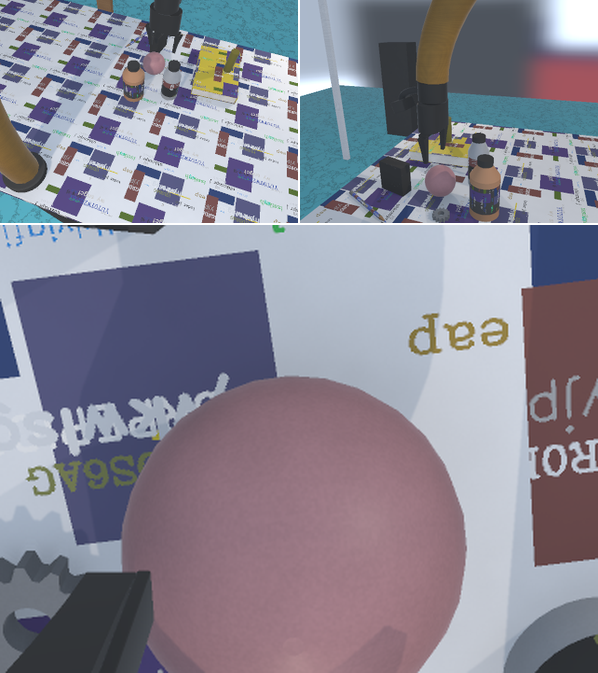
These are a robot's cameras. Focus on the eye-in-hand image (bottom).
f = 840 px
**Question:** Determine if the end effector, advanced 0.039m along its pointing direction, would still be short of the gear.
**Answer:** yep

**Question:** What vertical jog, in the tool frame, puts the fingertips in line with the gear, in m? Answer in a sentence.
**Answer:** Move 0.046m down.

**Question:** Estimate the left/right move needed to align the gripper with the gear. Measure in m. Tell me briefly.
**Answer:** 0.082m left, roughly.

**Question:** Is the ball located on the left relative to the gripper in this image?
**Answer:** yep

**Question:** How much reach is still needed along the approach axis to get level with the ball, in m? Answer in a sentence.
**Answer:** The ball is 0.020m ahead.

